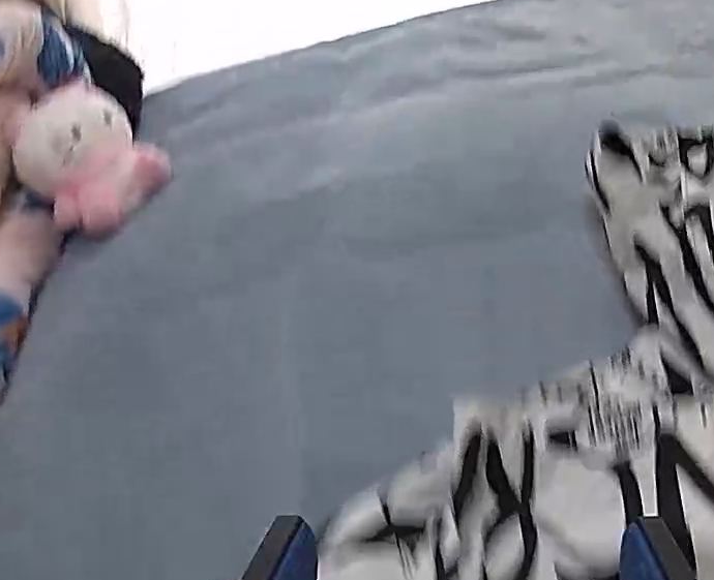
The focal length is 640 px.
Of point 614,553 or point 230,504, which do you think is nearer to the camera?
point 614,553

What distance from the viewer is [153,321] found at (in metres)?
0.544

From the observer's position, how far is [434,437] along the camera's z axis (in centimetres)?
36.5

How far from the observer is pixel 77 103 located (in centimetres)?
69.7

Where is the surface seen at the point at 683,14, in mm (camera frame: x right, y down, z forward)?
(419, -388, 726)

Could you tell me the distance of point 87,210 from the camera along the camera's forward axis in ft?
2.199

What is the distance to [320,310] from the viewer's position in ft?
1.585

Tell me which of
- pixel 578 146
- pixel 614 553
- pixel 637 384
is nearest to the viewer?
pixel 614 553

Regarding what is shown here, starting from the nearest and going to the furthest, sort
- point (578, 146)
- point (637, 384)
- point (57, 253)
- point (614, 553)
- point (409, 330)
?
point (614, 553), point (637, 384), point (409, 330), point (578, 146), point (57, 253)

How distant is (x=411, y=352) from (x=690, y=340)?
0.590ft

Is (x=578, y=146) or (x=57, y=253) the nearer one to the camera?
(x=578, y=146)

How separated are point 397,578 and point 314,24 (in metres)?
0.963

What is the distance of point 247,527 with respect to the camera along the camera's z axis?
359 millimetres

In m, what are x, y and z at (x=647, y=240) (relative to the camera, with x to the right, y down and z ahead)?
(0.193, -0.037, 0.398)

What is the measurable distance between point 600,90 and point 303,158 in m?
0.320

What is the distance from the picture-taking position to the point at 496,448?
32.8 centimetres

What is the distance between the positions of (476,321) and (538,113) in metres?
0.286

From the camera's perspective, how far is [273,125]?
777 mm

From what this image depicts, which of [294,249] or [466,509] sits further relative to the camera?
[294,249]

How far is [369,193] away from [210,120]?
382 millimetres

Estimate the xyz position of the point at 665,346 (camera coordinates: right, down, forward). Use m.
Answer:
(0.179, 0.030, 0.341)

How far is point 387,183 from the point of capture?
58.4 centimetres

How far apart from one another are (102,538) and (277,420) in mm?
148
